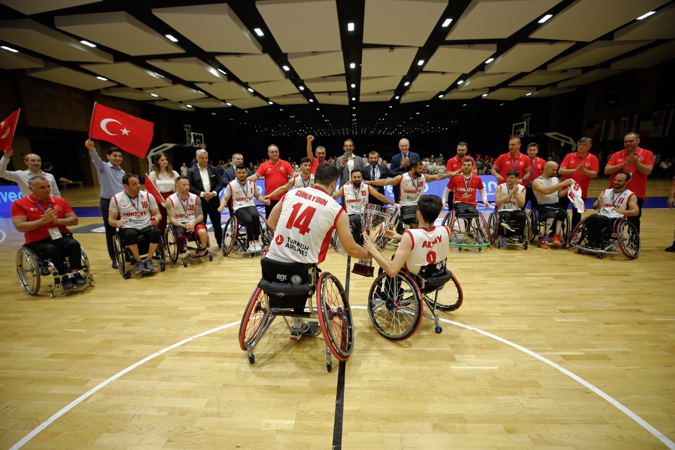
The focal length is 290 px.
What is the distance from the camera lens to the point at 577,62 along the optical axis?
9250 millimetres

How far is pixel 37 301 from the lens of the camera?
10.6 feet

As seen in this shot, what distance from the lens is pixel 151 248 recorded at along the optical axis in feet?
12.7

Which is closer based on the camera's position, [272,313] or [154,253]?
[272,313]

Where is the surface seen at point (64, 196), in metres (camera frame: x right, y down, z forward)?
(-10.50, -1.08, 11.32)

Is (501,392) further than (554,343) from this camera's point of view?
No

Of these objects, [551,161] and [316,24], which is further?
[316,24]

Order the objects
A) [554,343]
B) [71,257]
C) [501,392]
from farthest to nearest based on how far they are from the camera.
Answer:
1. [71,257]
2. [554,343]
3. [501,392]

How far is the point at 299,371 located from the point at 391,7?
20.6ft

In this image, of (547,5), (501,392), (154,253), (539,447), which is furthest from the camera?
(547,5)

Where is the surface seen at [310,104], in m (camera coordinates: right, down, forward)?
(-1.45, -6.51, 15.85)

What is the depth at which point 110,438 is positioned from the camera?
1.57m

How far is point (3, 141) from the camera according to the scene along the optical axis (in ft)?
11.6

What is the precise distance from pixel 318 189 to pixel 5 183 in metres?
15.1

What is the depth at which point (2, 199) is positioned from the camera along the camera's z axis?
8602mm

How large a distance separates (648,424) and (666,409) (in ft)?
0.74

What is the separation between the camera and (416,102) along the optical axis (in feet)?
51.0

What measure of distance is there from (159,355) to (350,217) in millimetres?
2926

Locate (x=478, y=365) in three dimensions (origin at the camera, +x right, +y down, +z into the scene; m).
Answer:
(1.01, 1.00, 2.09)

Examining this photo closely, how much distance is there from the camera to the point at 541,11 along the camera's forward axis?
574 cm

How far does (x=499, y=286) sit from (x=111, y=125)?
502 centimetres

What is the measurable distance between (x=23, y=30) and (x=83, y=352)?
25.2 feet

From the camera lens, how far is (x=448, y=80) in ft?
35.9
